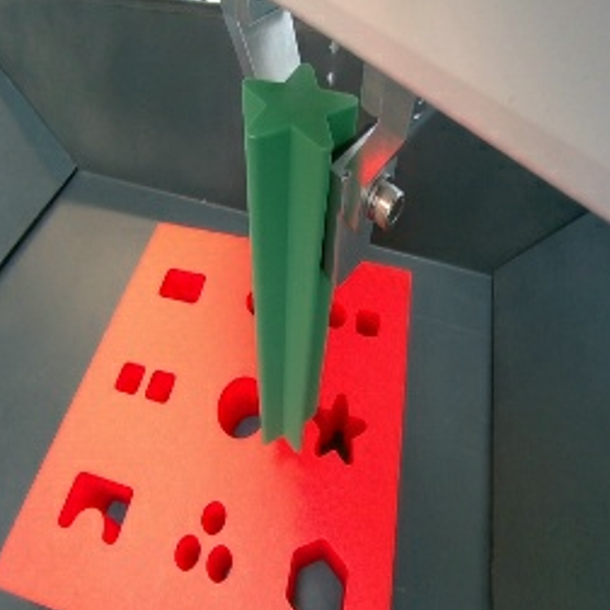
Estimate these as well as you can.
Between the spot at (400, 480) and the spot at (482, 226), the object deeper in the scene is the spot at (482, 226).
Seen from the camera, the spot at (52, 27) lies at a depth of 15.3 inches.
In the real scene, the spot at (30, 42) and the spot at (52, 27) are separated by 1.5 inches, point to point.
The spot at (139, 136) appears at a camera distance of 16.4 inches.
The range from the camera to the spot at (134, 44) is 14.6 inches.
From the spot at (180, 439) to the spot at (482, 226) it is 11.5 inches.
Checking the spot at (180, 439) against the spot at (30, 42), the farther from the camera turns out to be the spot at (30, 42).
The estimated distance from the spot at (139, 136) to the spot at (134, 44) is 2.9 inches.
